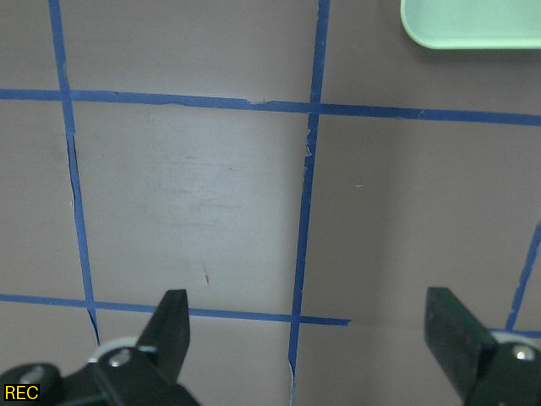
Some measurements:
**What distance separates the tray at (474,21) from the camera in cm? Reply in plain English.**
The tray at (474,21) lies at roughly 34 cm from the camera.

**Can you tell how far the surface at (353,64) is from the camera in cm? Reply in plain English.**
Judging by eye, the surface at (353,64) is 36 cm from the camera.

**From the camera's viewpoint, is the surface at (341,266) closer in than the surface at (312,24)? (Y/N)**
N.

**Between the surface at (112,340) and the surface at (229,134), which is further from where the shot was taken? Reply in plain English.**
Between the surface at (229,134) and the surface at (112,340), the object deeper in the scene is the surface at (112,340).

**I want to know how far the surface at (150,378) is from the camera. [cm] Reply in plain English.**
The image puts the surface at (150,378) at a depth of 9 cm.

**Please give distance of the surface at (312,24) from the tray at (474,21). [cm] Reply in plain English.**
Taking depth into account, the surface at (312,24) and the tray at (474,21) are 14 cm apart.

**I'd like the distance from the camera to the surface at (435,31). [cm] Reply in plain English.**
The surface at (435,31) appears at a camera distance of 34 cm.

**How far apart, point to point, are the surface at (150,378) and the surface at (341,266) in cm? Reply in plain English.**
The distance separating the surface at (150,378) and the surface at (341,266) is roughly 35 cm.

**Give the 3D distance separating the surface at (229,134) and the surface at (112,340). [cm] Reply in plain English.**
Going straight from the surface at (229,134) to the surface at (112,340) covers 29 cm.

